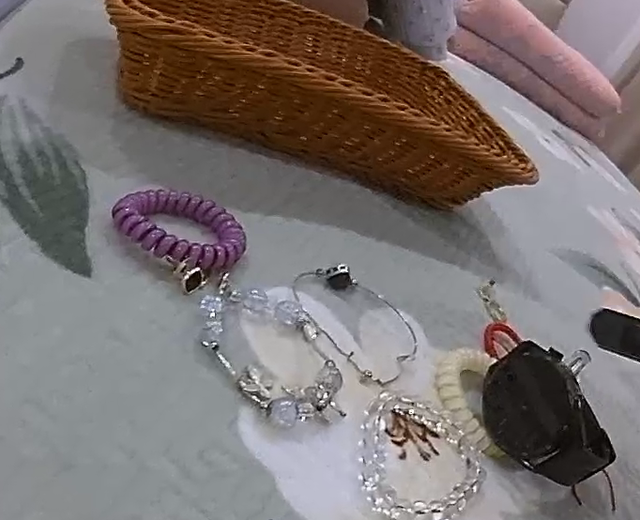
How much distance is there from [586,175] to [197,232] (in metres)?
0.978

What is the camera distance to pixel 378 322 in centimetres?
26.2

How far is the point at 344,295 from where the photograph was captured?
26.5 cm

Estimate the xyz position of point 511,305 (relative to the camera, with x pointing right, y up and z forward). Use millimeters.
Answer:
(122, -24, 355)

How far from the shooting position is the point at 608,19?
7.203 ft

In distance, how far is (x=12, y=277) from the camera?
0.585ft

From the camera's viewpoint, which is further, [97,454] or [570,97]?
[570,97]

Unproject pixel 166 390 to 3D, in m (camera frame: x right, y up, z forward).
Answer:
(-0.048, -0.040, 0.173)

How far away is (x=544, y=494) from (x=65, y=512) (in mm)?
202

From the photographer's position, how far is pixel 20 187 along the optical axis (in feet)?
0.706

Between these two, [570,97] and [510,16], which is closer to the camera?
[510,16]

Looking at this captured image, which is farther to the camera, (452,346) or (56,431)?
(452,346)

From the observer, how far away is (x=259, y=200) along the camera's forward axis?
0.291 m

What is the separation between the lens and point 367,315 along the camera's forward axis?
0.855 feet

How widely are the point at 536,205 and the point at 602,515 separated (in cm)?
40.1

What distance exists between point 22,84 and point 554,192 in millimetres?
607

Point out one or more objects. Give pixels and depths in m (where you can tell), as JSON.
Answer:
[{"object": "cream coil tie", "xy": [453, 389]}, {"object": "crystal bead bracelet", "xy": [271, 371]}, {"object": "purple coil hair tie", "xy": [177, 228]}, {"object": "clear bead bracelet", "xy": [417, 462]}, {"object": "wicker basket", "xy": [298, 88], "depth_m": 0.300}, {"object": "black watch", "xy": [544, 416], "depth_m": 0.222}]

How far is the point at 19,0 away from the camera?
37.2cm
